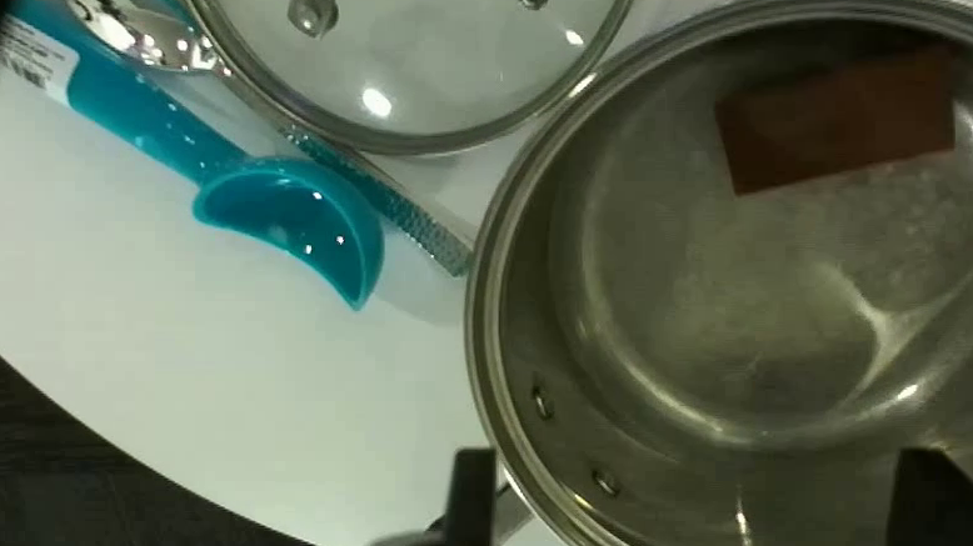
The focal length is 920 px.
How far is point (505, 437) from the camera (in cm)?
27.2
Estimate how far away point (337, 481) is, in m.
0.406
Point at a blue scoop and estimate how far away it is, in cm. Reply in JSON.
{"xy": [279, 199], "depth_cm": 32.8}
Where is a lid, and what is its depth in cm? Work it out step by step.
Position in the image: (440, 36)
Edges: (218, 47), (605, 47)
Size in pixels = 605 - 218 = 387 px
True size ~ 13.9 cm
Distance from the camera = focal length * true size / size in pixels = 920 * 13.9 / 387 = 33.0 cm
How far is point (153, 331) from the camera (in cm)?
39.1
